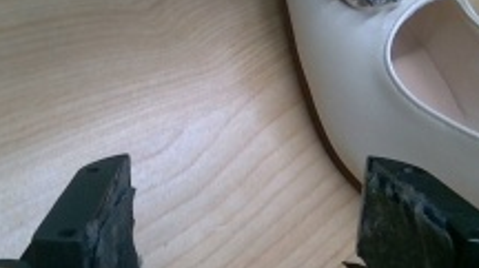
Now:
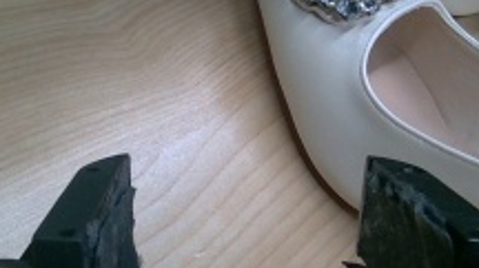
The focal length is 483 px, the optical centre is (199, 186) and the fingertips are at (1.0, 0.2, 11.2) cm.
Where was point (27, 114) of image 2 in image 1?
[57, 83]
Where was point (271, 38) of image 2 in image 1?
[295, 23]
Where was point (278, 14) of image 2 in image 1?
out of view
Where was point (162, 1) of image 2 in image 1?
out of view
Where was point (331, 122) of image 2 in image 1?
[353, 106]
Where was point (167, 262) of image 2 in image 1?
[187, 234]
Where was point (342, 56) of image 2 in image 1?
[367, 40]
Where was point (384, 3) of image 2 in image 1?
out of view
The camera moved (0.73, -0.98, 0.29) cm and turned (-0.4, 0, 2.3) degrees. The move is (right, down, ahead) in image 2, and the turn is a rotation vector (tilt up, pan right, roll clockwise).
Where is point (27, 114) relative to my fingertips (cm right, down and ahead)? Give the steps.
In image 1: (57, 83)
Lens distortion: small
With the camera's turn undone = (57, 83) rotated by (0.4, 0, -2.3) degrees = (53, 85)
Parallax in y = 85 - 114 = -29 px
Pixels from centre = 85 - 186 = -101 px
Depth = (focal length * move down - pixels from centre * move ahead) / parallax = (483 * (-0.98) - (-101) * 0.29) / (-29) = (-473.34 - (-29.29)) / (-29) = -444.05 / (-29) = 15.3 cm
Right of the camera = (x - centre x) * depth / focal length = (27 - 199) * 15.3 / 483 = -5.4 cm
Down from the camera = (y - centre y) * depth / focal length = (114 - 186) * 15.3 / 483 = -2.3 cm
From the fingertips = (right, down, depth) - fingertips = (-5.4, -2.3, 15.3) - (1.0, 0.2, 11.2) = (-6.4, -2.5, 4.1) cm
Between the fingers? no
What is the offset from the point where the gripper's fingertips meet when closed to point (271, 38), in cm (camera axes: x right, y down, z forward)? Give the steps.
In image 1: (295, 23)
Lens distortion: small
With the camera's turn undone = (295, 23) rotated by (0.4, 0, -2.3) degrees = (289, 16)
Parallax in y = 16 - 38 = -22 px
Pixels from centre = 16 - 186 = -170 px
Depth = (focal length * move down - pixels from centre * move ahead) / parallax = (483 * (-0.98) - (-170) * 0.29) / (-22) = (-473.34 - (-49.3)) / (-22) = -424.04 / (-22) = 19.3 cm
Right of the camera = (x - centre x) * depth / focal length = (271 - 199) * 19.3 / 483 = 2.9 cm
Down from the camera = (y - centre y) * depth / focal length = (38 - 186) * 19.3 / 483 = -5.9 cm
From the fingertips = (right, down, depth) - fingertips = (2.9, -5.9, 19.3) - (1.0, 0.2, 11.2) = (1.9, -6.1, 8.1) cm
Between the fingers? no
